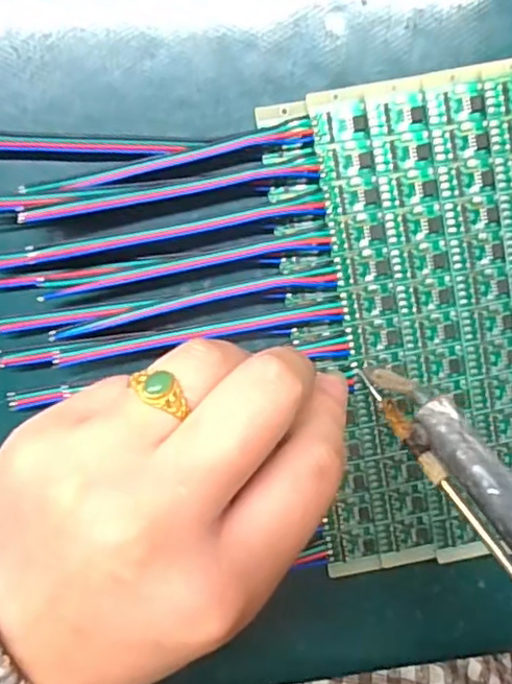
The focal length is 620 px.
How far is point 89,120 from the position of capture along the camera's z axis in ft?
0.67

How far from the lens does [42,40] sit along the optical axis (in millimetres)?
199

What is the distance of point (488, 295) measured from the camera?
20.8cm

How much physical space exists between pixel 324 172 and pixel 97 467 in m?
0.12

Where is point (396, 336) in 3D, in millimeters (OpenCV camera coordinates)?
(49, -2, 213)

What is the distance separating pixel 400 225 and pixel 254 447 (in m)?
0.10

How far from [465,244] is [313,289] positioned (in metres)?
0.05

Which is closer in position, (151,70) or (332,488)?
(332,488)

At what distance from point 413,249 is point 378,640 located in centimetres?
14.4

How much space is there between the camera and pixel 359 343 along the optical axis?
21.2 cm

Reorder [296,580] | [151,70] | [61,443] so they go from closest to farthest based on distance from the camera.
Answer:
[61,443] < [151,70] < [296,580]

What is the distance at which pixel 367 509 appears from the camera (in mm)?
222

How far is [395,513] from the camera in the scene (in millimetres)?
221

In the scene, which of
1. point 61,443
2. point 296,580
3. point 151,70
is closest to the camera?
point 61,443

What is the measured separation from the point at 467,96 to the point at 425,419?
0.348ft

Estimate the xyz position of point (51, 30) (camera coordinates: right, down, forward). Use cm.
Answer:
(-6.6, -10.0, 19.8)

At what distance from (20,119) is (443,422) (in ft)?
0.54

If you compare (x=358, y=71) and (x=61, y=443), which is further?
(x=358, y=71)

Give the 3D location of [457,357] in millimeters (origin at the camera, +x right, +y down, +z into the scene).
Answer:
(69, 5, 211)

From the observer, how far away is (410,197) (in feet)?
0.67

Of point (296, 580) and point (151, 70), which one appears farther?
point (296, 580)

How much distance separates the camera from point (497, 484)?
0.17 m

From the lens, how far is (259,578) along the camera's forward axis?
0.464 feet
